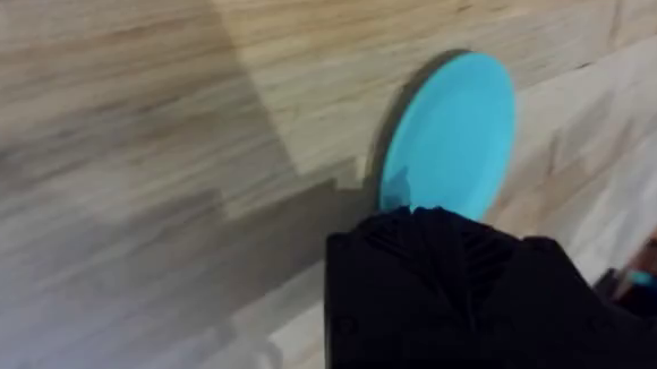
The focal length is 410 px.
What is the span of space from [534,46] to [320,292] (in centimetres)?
19.9

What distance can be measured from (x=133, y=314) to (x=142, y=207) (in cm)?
3.8

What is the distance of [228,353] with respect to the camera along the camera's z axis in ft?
0.561

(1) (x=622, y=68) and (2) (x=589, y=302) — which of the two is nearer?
(2) (x=589, y=302)

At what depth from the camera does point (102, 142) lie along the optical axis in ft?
0.370

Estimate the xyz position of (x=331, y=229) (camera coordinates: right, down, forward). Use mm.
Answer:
(1, 21, 189)

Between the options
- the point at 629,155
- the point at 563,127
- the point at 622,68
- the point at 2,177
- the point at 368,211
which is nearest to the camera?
the point at 2,177

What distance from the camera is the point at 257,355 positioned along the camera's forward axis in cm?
18.4

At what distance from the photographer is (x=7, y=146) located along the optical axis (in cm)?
9.9

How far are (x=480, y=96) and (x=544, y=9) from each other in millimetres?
78

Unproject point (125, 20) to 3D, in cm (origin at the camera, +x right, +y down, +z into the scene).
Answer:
(-5.4, -4.3, 10.8)

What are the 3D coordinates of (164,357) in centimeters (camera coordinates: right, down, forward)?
(-6.0, 6.4, 15.0)

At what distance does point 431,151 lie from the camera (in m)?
0.214

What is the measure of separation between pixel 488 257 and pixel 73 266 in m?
0.141

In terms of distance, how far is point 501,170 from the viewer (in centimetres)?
26.3

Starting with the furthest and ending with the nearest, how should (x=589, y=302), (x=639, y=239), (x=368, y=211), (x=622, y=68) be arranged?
(x=639, y=239) → (x=622, y=68) → (x=368, y=211) → (x=589, y=302)

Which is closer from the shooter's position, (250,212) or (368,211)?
(250,212)

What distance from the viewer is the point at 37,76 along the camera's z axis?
9.9 cm

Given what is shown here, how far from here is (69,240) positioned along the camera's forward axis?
0.115 meters

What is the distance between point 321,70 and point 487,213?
0.193m

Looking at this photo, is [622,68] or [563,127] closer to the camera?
[563,127]

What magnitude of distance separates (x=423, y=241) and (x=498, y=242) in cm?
2.9

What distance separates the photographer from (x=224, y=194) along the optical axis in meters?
0.145
